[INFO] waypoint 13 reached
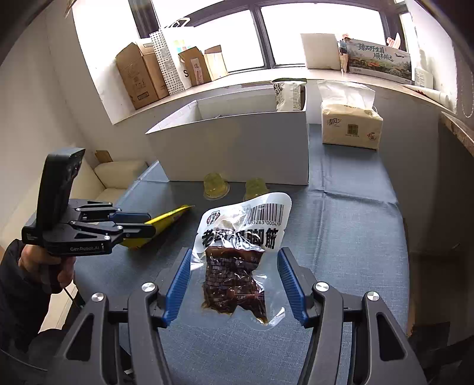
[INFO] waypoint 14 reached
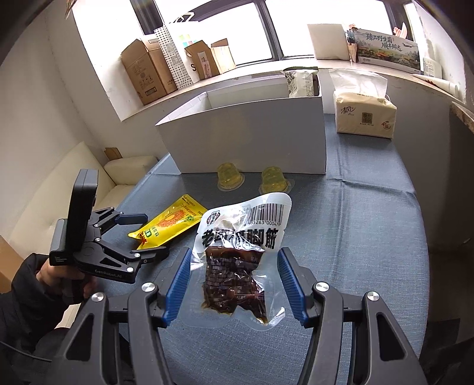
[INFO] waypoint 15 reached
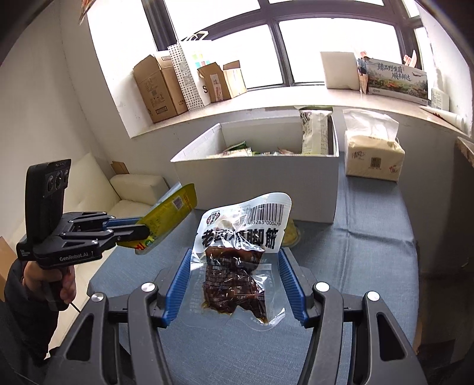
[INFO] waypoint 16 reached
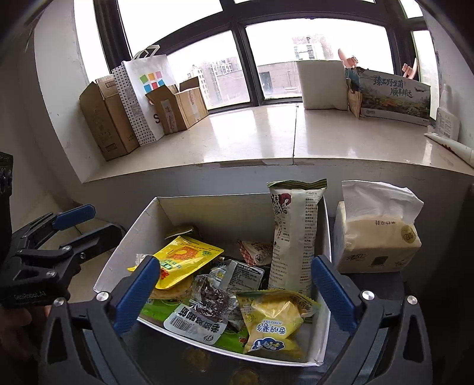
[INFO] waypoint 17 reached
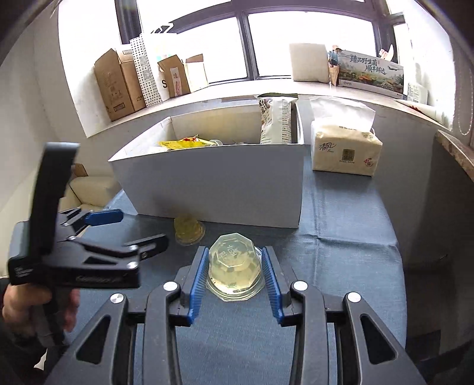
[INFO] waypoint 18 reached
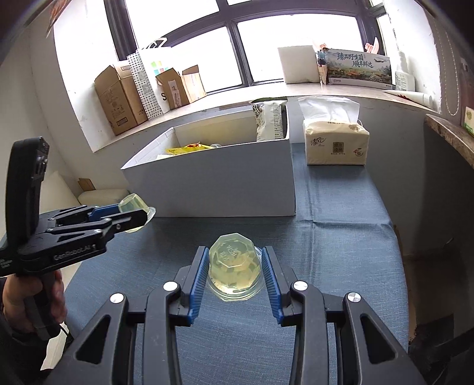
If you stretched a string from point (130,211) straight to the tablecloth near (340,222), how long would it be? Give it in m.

0.265 meters.

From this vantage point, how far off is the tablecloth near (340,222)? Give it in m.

0.226 meters.

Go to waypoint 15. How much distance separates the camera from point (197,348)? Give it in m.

0.172 meters.

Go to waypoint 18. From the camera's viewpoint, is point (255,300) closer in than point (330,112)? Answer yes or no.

Yes.

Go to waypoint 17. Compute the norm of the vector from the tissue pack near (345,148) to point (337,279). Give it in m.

0.223 meters.

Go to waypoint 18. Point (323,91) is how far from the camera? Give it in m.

0.388 meters.

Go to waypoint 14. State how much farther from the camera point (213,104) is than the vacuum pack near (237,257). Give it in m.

0.327 meters.

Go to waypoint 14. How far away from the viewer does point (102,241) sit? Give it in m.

0.188 meters.

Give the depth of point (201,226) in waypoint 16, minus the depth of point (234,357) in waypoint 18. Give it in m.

0.195 meters.

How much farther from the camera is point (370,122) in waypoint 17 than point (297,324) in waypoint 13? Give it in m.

0.096 meters.

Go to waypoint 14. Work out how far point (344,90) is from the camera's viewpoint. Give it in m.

0.270 meters.

